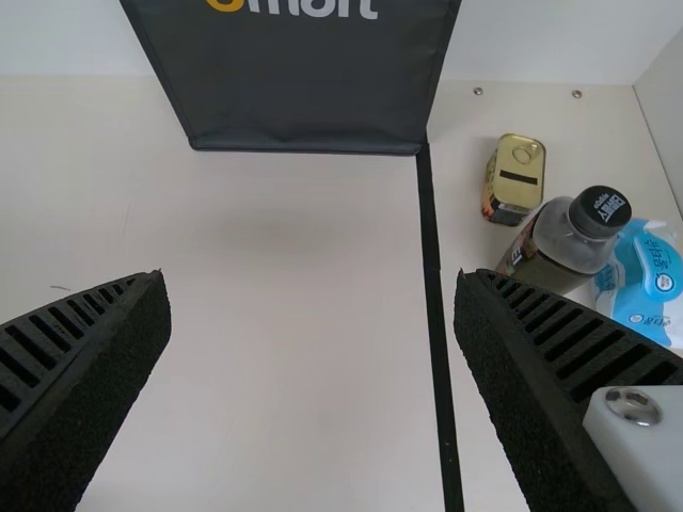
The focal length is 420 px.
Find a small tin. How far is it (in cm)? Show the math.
Location: (515, 170)
Endpoints: (508, 225), (521, 136)
Span in pixels = sqrt((521 - 508)^2 + (225 - 136)^2) = 90 px
True span: about 10.6 cm
Distance from the camera = focal length * true span / span in pixels = 420 * 10.6 / 90 = 49.5 cm
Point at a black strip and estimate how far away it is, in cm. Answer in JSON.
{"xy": [451, 480], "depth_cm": 38.6}
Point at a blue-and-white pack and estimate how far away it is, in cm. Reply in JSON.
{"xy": [638, 285], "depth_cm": 40.6}
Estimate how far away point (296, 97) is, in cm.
45.8
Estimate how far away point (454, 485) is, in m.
0.38
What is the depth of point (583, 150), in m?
0.55
